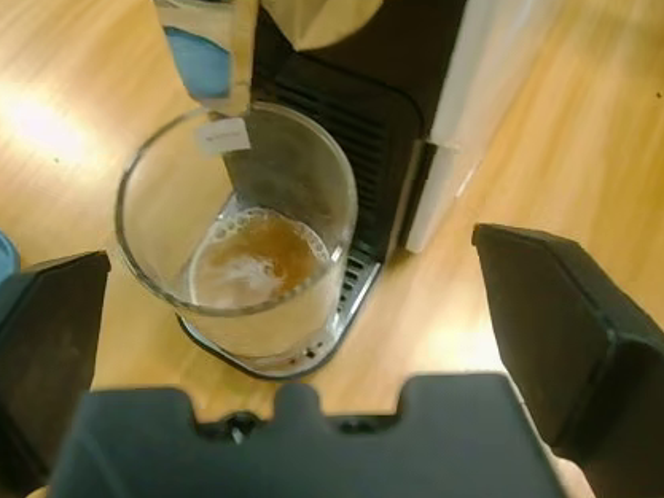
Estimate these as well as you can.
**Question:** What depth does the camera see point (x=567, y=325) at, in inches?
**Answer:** Maybe 3.4 in.

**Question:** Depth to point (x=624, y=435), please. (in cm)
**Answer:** Maybe 7.9 cm.

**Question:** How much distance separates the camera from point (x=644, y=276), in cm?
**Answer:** Maybe 24.8 cm.

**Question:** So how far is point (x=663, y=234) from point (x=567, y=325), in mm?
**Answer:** Straight line: 215 mm.

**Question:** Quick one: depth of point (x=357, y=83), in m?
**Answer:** 0.137 m or so.

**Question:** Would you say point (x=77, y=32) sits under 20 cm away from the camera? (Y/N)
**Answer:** N

